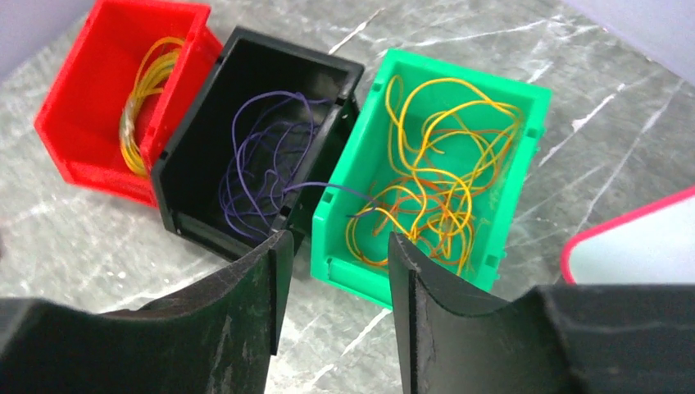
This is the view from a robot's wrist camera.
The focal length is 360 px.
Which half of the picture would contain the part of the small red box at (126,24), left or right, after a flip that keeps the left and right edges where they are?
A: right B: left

B: left

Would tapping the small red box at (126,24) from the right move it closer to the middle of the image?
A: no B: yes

A: no

